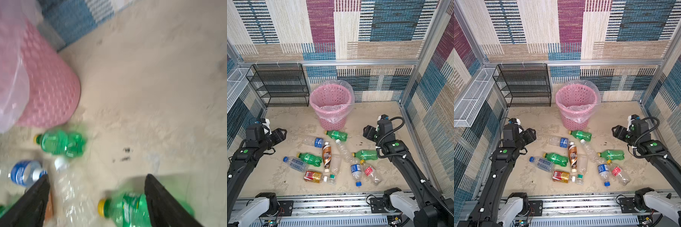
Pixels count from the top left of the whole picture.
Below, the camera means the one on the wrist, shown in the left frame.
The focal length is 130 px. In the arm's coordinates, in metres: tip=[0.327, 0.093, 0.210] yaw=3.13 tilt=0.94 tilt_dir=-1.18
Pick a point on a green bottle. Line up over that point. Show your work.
Green bottle: pixel (130, 208)
Spot straight below the gripper: (142, 172)
Offset right in the image ≈ -0.016 m
Offset up in the image ≈ -0.046 m
Image right, in the arm's axes = (cos(yaw), sin(yaw)) = (cos(3.13), sin(3.13)) = (-1.000, 0.012)
Image up, in the arm's axes = (-sin(yaw), cos(yaw)) = (-0.012, -1.000)
Move = offset right × image right + offset up × image up = -0.016 × (-1.000, 0.012) + (-0.046) × (-0.012, -1.000) = (0.017, 0.046) m
Goal = tip + move = (0.327, 0.093) + (0.017, 0.046) = (0.344, 0.139) m
Distance to move = √(0.017² + 0.046²) = 0.049 m
Lined up before moving (within 0.02 m)? 0.049 ≥ 0.02, so no
